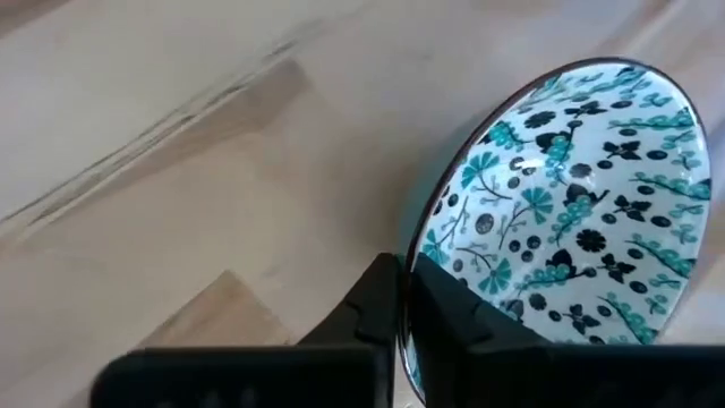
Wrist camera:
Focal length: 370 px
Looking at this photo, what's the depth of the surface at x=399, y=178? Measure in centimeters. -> approx. 14.1 cm
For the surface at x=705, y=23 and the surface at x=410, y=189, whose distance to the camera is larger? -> the surface at x=705, y=23
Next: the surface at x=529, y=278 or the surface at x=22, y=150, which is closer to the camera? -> the surface at x=22, y=150
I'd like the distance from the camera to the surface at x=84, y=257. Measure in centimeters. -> approx. 10.2 cm
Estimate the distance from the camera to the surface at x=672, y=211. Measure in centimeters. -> approx. 13.8 cm
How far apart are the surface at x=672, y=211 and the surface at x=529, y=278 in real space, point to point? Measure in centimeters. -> approx. 5.8 cm
